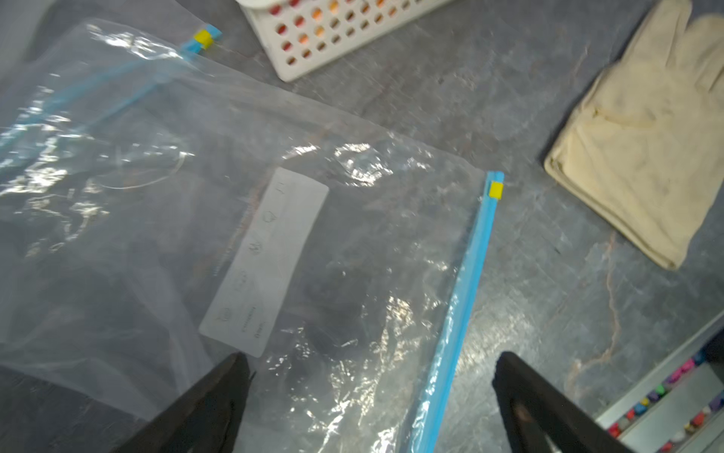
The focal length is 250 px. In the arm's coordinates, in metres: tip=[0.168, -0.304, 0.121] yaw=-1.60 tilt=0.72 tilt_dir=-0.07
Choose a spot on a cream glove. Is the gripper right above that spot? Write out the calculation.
Cream glove: at (637, 154)
Where the gripper would land: (361, 328)
Gap right in the picture ≈ 0.248 m
Gap up in the picture ≈ 0.135 m
Picture right, in the arm's axes = (cos(yaw), sin(yaw)) = (cos(-1.60), sin(-1.60)) = (-0.029, -1.000)
Picture up, in the arm's axes = (-sin(yaw), cos(yaw)) = (1.000, -0.029)
Move = gap right * picture right + gap up * picture up = 0.248 * (-0.029, -1.000) + 0.135 * (1.000, -0.029) = (0.128, -0.252) m
New position = tip + move = (0.168, -0.304) + (0.128, -0.252) = (0.296, -0.556) m
Distance to move = sqrt(0.128^2 + (-0.252)^2) = 0.283 m
Lined up (within 0.02 m)? 0.283 >= 0.02, so no
